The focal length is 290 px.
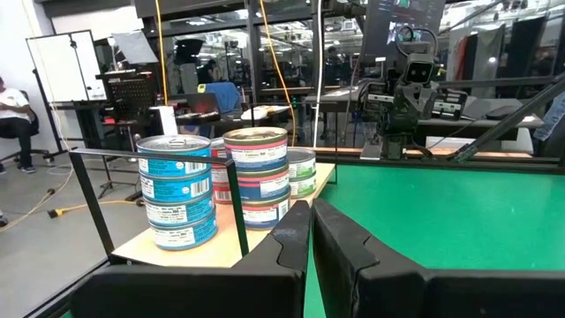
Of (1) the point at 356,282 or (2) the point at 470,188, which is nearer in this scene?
(1) the point at 356,282

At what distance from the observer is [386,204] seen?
0.53 m

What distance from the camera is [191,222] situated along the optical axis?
343 millimetres

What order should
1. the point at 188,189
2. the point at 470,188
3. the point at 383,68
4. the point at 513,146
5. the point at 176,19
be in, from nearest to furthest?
1. the point at 188,189
2. the point at 470,188
3. the point at 383,68
4. the point at 513,146
5. the point at 176,19

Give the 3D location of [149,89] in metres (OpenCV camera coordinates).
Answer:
(-0.985, -0.525, 2.069)

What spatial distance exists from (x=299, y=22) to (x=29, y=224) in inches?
123.28

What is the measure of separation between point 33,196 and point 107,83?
154.6 cm

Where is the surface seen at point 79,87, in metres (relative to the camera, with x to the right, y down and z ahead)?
(-2.299, -0.836, 3.158)

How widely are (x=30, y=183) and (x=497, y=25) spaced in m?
5.25

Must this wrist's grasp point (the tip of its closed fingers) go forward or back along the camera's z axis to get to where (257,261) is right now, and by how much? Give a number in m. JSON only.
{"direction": "back", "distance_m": 0.048}

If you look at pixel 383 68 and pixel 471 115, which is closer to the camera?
pixel 383 68

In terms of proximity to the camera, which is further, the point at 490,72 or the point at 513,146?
the point at 490,72

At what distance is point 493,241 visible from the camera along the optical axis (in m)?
0.40

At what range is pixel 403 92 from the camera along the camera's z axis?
1.752ft

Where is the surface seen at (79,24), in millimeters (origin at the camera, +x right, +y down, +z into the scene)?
(-2657, -1782, 3662)

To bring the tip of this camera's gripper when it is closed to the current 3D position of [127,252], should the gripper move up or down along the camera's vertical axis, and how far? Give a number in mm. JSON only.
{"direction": "down", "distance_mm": 93}

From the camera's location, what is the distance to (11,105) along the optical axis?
3489 millimetres

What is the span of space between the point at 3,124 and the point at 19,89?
0.56 m

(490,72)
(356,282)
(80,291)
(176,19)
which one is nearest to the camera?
(80,291)

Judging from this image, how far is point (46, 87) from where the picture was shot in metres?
3.50

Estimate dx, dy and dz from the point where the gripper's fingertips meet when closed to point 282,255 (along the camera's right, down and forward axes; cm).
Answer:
(-1.1, 0.2, -4.6)

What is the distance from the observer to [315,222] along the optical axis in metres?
0.09

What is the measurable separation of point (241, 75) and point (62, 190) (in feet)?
7.38

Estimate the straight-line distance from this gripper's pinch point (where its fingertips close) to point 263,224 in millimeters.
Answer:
285

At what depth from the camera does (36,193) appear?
9.349ft

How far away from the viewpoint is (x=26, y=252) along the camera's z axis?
1.92m

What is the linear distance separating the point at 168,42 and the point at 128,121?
1727 millimetres
